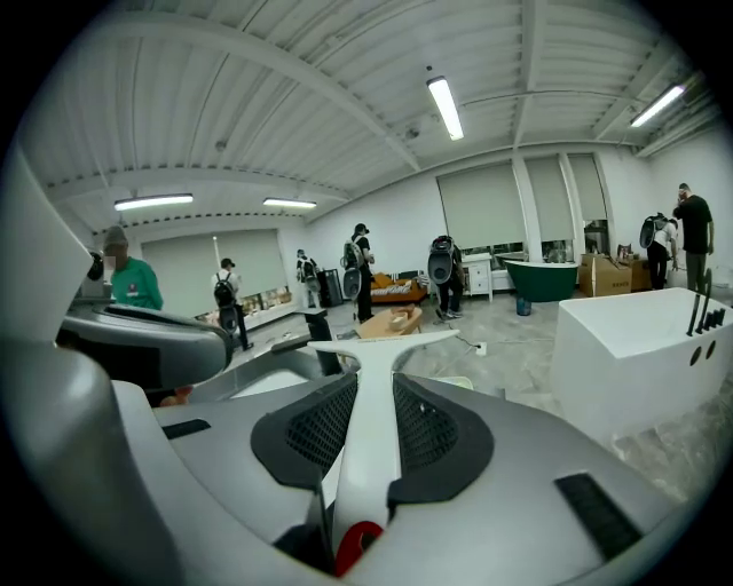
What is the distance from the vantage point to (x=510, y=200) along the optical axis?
98.59 inches

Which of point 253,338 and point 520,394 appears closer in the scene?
point 520,394

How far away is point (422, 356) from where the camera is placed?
5.459ft

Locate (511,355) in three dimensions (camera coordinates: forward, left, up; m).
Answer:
(1.264, -1.238, -0.576)

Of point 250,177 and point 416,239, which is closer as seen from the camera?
point 250,177

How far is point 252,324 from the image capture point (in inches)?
146.05

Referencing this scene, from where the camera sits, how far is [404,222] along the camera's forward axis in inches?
143.17

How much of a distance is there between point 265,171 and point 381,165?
2.09 metres

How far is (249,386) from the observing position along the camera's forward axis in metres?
0.42

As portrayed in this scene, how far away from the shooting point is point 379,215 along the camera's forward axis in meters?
3.87

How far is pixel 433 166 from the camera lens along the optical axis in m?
2.78

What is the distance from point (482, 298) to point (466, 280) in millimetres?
496

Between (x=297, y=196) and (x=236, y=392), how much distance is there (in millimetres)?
4029

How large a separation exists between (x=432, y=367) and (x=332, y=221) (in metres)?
4.43

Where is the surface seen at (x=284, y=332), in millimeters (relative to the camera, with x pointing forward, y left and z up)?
(3279, 1830, -844)

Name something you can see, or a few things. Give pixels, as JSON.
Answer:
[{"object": "white handle", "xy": [372, 411]}]

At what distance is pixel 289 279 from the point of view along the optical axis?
4.70m

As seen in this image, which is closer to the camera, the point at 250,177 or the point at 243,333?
the point at 250,177
